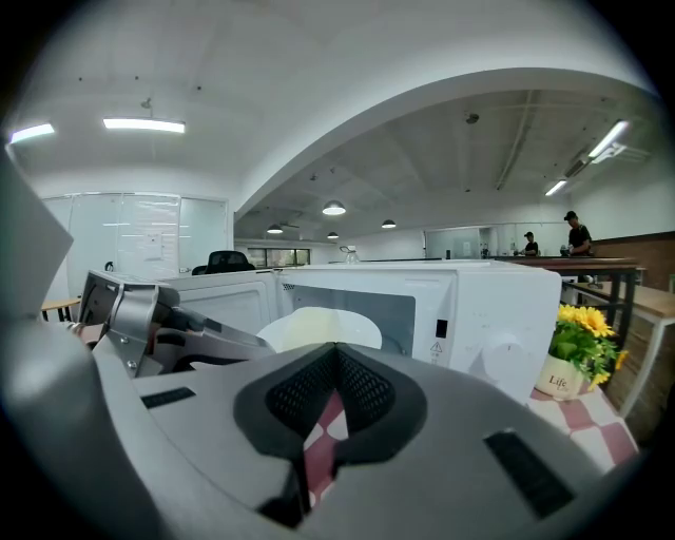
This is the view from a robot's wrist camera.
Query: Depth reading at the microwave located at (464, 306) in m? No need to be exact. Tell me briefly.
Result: The microwave located at (464, 306) sits about 0.1 meters away.
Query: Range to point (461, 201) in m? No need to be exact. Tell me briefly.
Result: 3.4 meters.
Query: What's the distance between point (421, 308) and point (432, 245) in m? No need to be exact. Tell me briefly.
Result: Close to 5.1 meters.
